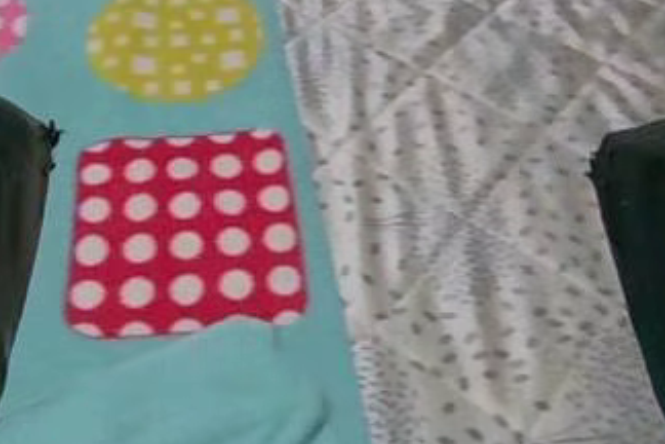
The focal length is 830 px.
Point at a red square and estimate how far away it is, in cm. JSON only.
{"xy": [185, 223], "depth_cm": 50.1}
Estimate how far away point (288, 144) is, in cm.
54.8
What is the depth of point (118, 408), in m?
0.411
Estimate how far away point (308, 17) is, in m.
0.644
